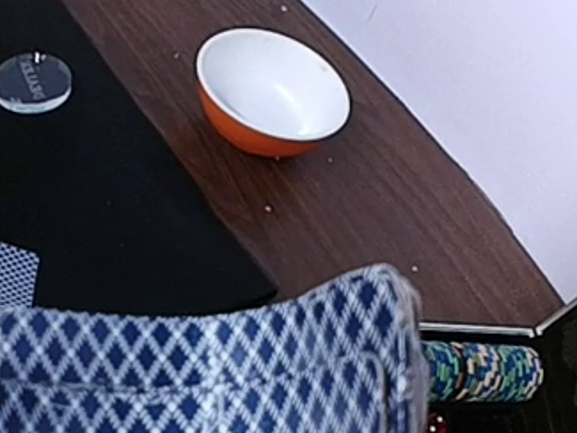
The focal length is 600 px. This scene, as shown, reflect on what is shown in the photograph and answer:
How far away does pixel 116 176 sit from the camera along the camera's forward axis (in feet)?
1.29

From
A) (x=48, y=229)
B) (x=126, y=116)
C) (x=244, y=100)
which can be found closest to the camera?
(x=48, y=229)

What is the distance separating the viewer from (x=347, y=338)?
6.5 cm

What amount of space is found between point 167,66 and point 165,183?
0.14 meters

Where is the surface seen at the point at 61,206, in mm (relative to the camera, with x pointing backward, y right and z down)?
(-366, -144, -8)

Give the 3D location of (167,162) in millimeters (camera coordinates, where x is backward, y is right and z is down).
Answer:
(-416, -84, -39)

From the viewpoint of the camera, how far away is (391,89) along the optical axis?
0.60m

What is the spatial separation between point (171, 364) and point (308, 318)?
1.7 cm

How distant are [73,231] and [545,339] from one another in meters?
0.34

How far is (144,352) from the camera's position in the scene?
66 millimetres

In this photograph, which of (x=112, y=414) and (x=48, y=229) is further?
(x=48, y=229)

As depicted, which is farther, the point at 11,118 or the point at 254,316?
the point at 11,118

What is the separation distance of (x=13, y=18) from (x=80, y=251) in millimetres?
240

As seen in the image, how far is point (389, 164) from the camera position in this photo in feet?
1.70

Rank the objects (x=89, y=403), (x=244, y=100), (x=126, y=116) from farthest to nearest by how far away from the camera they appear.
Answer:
(x=244, y=100) → (x=126, y=116) → (x=89, y=403)

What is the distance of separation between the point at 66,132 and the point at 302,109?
18.2 cm

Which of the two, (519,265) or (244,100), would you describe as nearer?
(244,100)

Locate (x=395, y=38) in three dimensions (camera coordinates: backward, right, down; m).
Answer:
(-0.576, 0.108, -0.176)

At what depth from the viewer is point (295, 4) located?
2.027 ft

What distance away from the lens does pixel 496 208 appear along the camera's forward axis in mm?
544

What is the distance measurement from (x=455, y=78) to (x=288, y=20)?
0.18 meters

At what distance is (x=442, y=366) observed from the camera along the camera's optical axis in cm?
36.2

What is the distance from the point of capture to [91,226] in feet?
1.20
